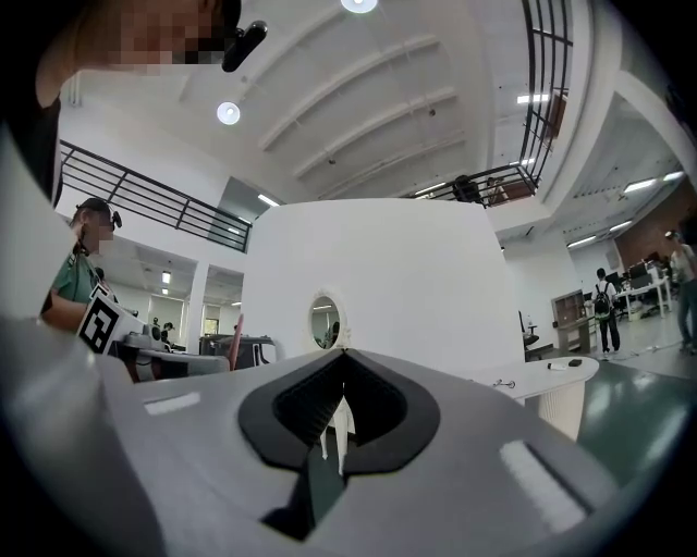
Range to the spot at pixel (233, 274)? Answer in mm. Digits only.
3058
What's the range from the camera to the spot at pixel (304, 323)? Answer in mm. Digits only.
1816
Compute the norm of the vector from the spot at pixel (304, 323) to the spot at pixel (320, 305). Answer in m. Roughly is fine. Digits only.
0.31
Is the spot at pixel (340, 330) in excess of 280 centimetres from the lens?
no
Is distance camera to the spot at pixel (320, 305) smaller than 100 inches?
yes
